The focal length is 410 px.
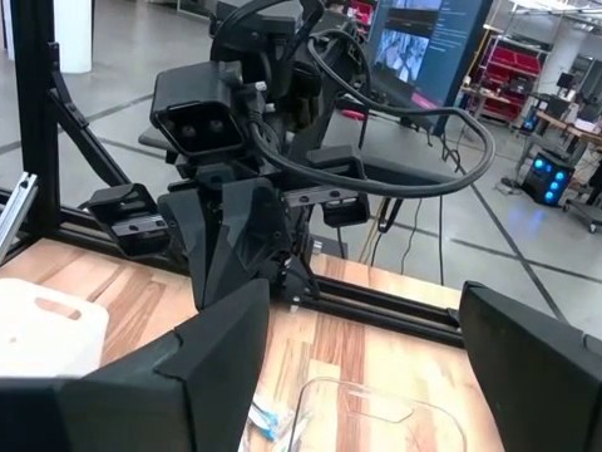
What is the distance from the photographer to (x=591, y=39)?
4547 mm

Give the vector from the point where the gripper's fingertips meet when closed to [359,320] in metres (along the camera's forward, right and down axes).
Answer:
(0.557, 0.079, 0.137)

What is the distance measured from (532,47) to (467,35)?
5199mm

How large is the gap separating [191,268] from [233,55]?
0.149 m

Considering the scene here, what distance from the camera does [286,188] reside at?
0.272 meters

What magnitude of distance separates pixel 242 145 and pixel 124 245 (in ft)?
0.404

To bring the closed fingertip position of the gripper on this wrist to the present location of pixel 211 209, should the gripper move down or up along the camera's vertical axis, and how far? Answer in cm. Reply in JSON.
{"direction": "up", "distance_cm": 3.0}

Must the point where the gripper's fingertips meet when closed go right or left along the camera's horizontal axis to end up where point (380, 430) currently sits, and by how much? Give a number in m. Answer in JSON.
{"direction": "right", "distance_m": 0.081}

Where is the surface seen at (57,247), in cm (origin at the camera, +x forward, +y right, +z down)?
(65.4, -37.8, 3.4)

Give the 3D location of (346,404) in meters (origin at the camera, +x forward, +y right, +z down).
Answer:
(0.517, 0.059, 0.229)

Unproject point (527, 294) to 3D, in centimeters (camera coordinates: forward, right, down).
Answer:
(259.6, 150.1, 45.3)

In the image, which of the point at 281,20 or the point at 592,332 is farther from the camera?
the point at 592,332

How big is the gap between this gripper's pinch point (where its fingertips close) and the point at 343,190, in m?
0.163

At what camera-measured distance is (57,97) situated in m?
0.564

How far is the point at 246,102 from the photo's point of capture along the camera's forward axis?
25.4 cm

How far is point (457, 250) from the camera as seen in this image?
2.937 metres

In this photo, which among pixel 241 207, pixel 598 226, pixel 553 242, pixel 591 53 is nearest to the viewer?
pixel 241 207

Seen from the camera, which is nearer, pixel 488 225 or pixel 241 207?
pixel 241 207

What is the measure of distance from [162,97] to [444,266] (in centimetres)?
267.7

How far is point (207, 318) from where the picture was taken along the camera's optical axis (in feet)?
0.267

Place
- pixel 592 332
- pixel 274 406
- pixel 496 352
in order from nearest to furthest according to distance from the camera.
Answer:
pixel 496 352 < pixel 274 406 < pixel 592 332

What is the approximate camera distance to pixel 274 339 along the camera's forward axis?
23.25 inches

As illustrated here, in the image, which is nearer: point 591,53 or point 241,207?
point 241,207

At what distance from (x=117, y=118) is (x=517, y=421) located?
3.853m

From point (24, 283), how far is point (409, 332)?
535 millimetres

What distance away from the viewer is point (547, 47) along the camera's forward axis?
478.4cm

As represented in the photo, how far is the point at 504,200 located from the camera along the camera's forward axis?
4248 mm
